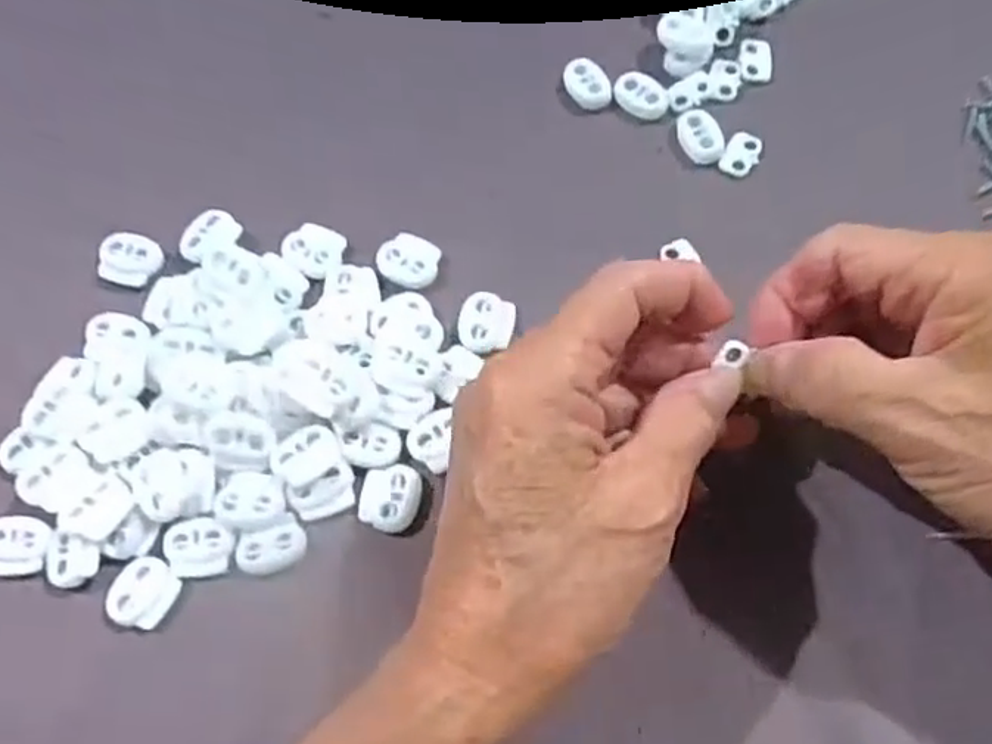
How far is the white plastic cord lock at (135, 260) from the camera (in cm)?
31.4
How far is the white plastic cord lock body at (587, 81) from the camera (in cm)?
33.5
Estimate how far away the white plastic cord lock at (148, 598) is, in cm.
27.6
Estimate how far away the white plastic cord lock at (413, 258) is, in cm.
31.3
